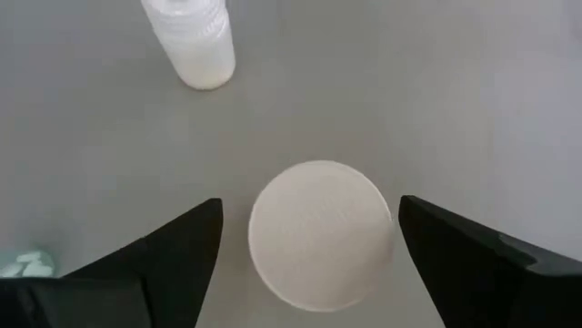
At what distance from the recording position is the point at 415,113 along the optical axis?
0.550 ft

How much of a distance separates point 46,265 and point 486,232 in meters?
0.174

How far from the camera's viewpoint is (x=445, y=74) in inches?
6.89

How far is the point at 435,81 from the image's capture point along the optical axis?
0.173 meters

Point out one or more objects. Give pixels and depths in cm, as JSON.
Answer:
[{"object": "pale bottle", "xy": [195, 44], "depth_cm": 12.7}]

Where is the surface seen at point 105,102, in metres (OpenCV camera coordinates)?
(-0.096, -0.031, 0.152)

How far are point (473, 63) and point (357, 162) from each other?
0.099 meters

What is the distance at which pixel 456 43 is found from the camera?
180 mm

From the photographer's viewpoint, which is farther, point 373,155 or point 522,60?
point 522,60

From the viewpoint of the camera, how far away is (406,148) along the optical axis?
16.3 cm

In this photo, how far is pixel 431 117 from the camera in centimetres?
16.8

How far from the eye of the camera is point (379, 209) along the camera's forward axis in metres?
0.087

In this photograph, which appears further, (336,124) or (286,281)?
(336,124)

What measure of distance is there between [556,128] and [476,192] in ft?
0.226

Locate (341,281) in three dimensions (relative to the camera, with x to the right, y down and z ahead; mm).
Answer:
(15, 34, 84)

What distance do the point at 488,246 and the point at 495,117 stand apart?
137mm

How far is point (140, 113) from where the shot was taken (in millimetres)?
153

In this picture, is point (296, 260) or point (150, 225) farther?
point (150, 225)
